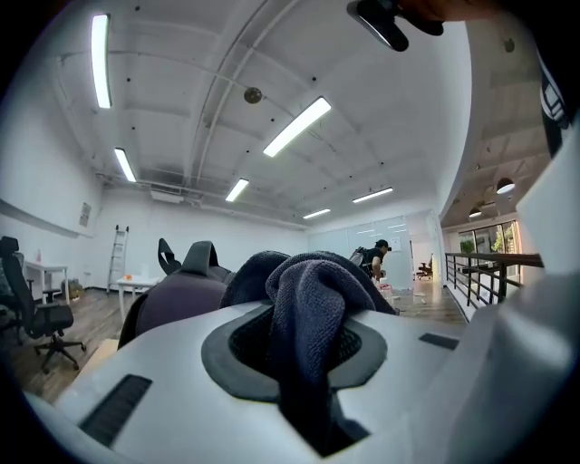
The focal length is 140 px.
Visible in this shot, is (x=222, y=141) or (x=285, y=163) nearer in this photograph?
(x=222, y=141)

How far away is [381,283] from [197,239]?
454.3 centimetres

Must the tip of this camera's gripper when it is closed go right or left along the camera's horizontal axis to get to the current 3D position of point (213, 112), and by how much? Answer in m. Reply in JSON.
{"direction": "left", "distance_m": 1.344}

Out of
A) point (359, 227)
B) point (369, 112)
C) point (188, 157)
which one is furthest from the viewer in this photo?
point (359, 227)

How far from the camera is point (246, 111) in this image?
190.4 centimetres

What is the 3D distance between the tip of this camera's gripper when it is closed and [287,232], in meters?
5.75

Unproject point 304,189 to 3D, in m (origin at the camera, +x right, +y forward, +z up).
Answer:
(0.512, 4.935, 1.553)

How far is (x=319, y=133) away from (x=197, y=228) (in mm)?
4208

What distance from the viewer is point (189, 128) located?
5.959 feet

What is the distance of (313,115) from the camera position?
4.517 feet

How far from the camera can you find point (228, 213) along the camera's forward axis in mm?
4372

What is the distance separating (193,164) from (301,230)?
4895mm

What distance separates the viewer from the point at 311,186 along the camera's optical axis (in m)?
4.70

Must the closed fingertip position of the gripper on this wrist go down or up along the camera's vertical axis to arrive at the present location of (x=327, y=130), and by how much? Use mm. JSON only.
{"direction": "up", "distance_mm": 2198}

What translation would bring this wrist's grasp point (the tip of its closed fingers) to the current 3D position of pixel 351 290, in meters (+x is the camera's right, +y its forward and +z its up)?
(0.031, -0.028, 0.015)

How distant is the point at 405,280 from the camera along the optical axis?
11.762 feet

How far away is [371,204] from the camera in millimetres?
4652

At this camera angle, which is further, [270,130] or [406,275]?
[406,275]

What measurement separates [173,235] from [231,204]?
6.741 ft

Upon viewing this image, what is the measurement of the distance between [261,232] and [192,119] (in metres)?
4.02

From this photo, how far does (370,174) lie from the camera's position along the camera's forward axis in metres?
3.80

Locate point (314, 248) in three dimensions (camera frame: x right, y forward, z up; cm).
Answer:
(106.4, 604.6, -75.8)

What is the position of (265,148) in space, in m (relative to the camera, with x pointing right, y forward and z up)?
(-0.390, 1.932, 1.307)

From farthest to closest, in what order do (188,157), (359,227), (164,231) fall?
(359,227) > (164,231) > (188,157)

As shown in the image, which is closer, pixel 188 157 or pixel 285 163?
pixel 188 157

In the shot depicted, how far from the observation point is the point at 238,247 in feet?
14.68

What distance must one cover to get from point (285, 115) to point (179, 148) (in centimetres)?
237.2
